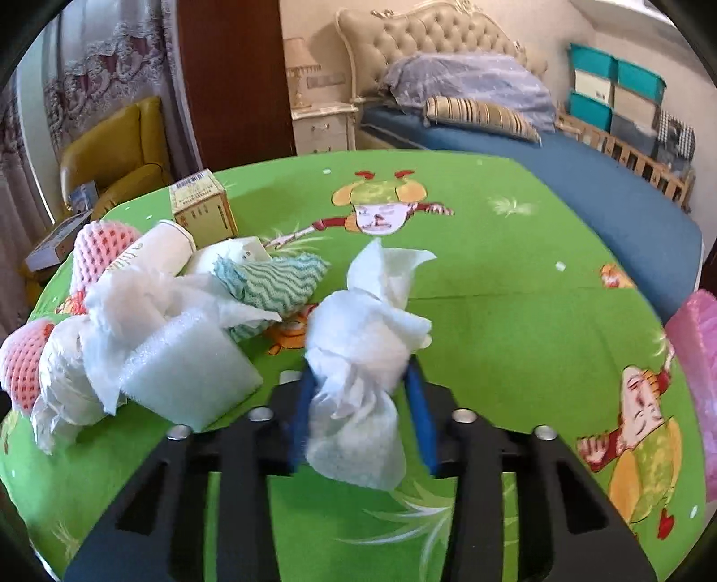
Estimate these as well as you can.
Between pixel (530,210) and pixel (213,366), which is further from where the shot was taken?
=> Pixel (530,210)
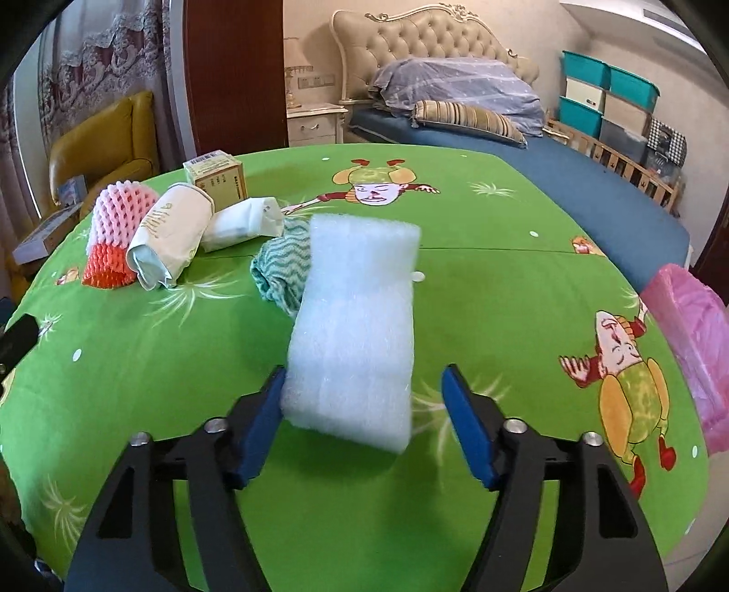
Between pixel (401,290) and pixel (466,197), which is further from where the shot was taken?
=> Pixel (466,197)
